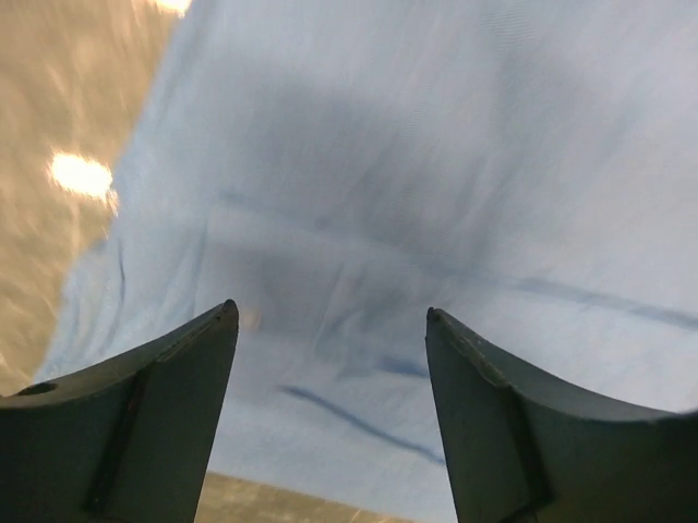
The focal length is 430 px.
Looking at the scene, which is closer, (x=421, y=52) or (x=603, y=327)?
(x=421, y=52)

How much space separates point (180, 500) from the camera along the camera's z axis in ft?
0.337

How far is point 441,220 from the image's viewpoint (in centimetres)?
19.1

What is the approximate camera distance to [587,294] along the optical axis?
0.218 m

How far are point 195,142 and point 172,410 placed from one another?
105 millimetres

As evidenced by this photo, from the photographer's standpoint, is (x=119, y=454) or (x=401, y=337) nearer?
(x=119, y=454)

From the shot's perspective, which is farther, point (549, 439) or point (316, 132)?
point (316, 132)

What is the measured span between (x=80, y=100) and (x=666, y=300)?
289 mm

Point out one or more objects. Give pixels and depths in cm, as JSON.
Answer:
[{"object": "light blue shirt", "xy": [436, 163], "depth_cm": 18.1}]

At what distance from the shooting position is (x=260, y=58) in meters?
0.156

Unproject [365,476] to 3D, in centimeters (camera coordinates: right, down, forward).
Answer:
(1.1, 12.3, 24.5)

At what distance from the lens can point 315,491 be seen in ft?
0.797

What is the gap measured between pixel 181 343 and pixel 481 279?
148mm

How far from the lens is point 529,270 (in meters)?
0.207

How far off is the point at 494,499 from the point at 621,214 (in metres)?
0.174

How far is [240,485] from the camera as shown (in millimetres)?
232

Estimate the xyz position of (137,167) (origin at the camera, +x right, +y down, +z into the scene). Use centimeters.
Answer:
(-8.0, -3.7, 16.3)

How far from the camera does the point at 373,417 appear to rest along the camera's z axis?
229mm
